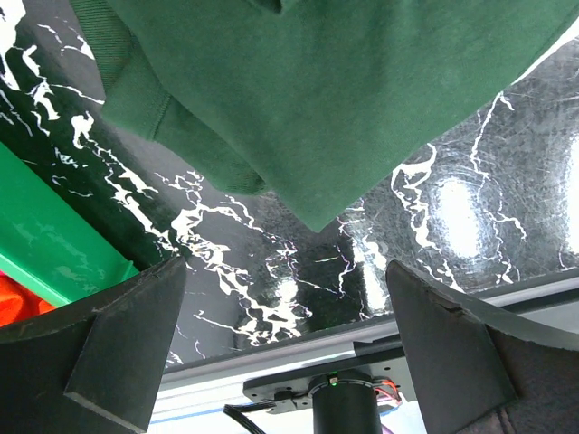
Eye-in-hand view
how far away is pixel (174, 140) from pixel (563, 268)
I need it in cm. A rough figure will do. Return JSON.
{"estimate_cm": 27}

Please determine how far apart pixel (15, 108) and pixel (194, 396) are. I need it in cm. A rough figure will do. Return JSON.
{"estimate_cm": 33}

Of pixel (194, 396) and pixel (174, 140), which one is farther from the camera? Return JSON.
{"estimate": "pixel (194, 396)"}

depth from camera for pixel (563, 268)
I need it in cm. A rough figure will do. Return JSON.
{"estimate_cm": 25}

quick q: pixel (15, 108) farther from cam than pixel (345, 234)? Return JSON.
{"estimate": false}

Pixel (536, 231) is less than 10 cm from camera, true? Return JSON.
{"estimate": false}

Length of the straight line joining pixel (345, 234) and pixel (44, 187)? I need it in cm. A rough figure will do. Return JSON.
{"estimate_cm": 18}

